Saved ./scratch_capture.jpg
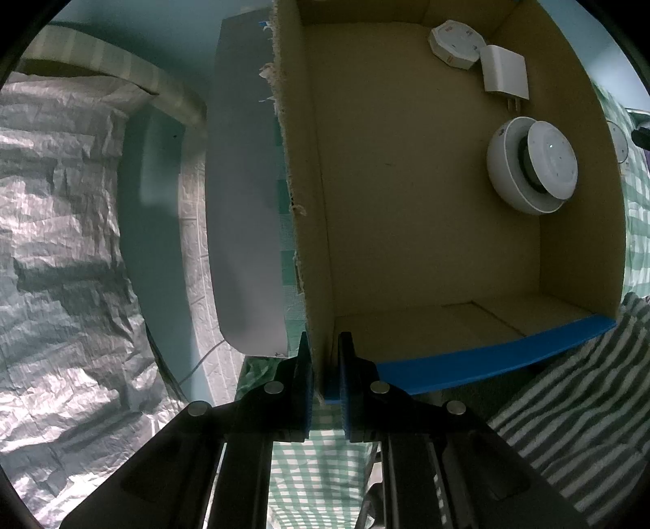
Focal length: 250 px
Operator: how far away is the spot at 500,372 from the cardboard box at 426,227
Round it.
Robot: approx. 5 in
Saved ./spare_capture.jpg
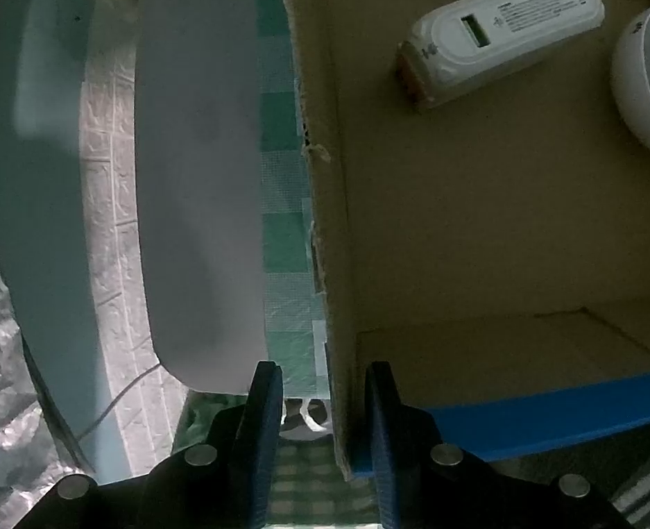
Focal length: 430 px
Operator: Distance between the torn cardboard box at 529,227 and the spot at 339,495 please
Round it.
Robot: approx. 26 in
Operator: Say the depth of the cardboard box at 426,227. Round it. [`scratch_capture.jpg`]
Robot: approx. 7 in
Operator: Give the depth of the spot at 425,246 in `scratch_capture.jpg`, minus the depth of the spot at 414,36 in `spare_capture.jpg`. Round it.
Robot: 2 in
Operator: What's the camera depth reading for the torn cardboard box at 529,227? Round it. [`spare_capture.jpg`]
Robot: approx. 8 in
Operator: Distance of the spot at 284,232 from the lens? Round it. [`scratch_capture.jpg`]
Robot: approx. 8 in
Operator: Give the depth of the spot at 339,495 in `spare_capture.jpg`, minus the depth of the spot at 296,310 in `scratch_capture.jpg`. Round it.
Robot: 19 in
